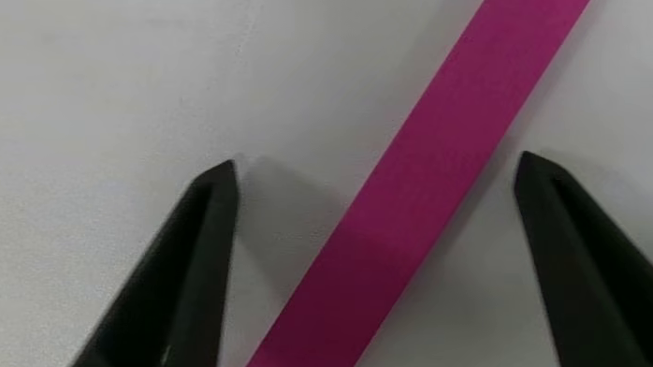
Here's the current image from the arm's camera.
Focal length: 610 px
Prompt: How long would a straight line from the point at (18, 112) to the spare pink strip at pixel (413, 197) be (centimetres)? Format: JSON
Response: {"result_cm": 8.6}

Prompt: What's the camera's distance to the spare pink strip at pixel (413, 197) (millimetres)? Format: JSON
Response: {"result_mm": 117}

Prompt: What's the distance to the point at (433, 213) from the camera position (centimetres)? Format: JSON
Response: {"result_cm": 11.7}

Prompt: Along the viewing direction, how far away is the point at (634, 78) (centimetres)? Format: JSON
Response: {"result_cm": 12.6}

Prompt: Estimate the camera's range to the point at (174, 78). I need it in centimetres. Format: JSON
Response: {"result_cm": 13.1}

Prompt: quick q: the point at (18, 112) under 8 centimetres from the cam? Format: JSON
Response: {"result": false}

